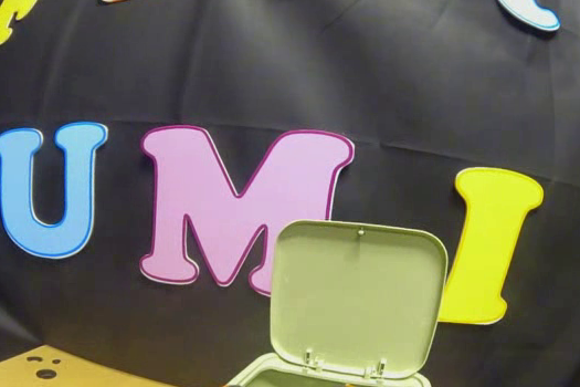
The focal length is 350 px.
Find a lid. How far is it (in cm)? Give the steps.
Pixel: (360, 273)
Opposite edges: (272, 287), (439, 308)
Span in the image = sqrt((439 - 272)**2 + (308 - 287)**2) = 168 px
Real span ~ 19.7 cm
Distance = focal length * real span / span in the image = 350 * 19.7 / 168 = 41.0 cm
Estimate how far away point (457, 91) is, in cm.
48.0
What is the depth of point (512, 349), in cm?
55.3
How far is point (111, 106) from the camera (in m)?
0.55
